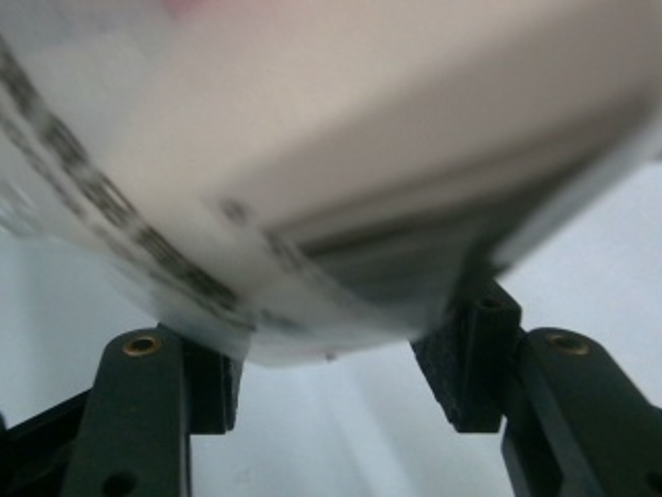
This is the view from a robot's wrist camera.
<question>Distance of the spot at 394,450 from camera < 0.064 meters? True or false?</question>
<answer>False</answer>
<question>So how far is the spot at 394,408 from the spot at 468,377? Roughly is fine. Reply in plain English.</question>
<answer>Taking depth into account, the spot at 394,408 and the spot at 468,377 are 0.09 meters apart.</answer>
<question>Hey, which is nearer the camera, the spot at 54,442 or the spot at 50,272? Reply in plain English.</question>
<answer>Checking the spot at 54,442 against the spot at 50,272, the one with less depth is the spot at 54,442.</answer>
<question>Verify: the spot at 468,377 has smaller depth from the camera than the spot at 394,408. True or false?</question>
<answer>True</answer>
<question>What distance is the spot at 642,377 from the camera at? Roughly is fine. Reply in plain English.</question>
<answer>The camera's distance to the spot at 642,377 comes out to 0.17 meters.</answer>
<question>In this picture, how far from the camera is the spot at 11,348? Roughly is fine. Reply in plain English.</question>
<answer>In camera coordinates, the spot at 11,348 has a depth of 0.18 meters.</answer>
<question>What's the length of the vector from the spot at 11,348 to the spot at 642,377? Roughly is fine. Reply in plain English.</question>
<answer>The segment joining the spot at 11,348 and the spot at 642,377 has a length of 0.25 meters.</answer>
